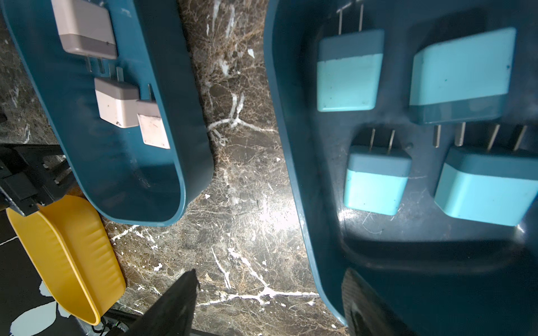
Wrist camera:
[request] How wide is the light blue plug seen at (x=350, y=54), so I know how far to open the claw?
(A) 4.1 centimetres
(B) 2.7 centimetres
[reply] A
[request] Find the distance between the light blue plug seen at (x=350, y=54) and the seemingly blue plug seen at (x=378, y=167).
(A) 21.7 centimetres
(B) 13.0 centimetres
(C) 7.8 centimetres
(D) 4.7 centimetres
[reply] C
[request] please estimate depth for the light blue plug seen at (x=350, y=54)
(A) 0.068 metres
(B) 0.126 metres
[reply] B
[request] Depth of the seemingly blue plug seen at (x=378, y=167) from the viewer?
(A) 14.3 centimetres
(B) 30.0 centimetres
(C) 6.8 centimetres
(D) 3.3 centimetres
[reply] A
